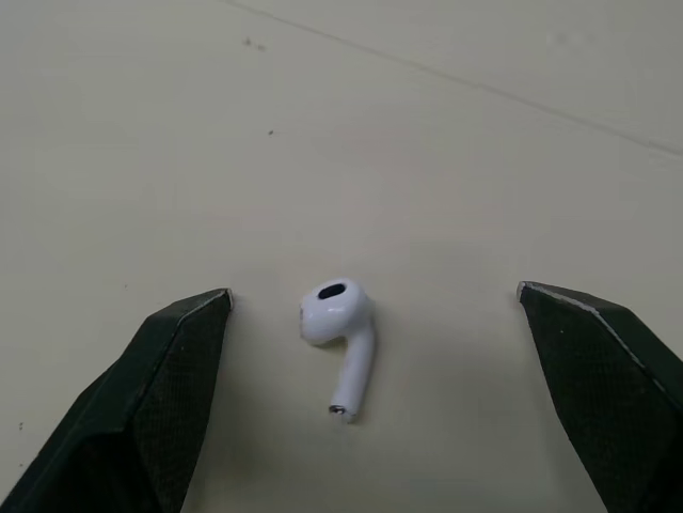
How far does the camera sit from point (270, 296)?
0.354 feet

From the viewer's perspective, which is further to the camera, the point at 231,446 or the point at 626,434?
the point at 231,446

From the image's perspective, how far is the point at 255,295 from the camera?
0.354 feet

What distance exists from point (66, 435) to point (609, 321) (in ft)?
0.281

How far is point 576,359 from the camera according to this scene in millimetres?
78

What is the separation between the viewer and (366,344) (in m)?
0.100

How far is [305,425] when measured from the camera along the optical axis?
3.74 inches

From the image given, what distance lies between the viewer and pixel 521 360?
0.349ft

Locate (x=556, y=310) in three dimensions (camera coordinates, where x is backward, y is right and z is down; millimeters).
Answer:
(-86, 44, 11)

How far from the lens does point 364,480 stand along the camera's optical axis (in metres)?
0.090

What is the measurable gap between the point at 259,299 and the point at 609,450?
7.9 cm

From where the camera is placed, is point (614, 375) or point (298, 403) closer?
point (614, 375)

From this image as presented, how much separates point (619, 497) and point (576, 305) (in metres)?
0.032

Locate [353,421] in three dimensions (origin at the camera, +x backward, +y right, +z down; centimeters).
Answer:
(-9.6, 0.2, 3.8)

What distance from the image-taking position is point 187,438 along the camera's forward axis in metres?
0.072

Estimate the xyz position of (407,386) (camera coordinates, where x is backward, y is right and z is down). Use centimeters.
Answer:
(-10.2, 1.5, 3.1)

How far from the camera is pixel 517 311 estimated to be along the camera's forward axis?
11.3 cm

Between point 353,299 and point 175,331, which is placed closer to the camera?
point 175,331

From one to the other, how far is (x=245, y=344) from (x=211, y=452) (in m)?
0.025
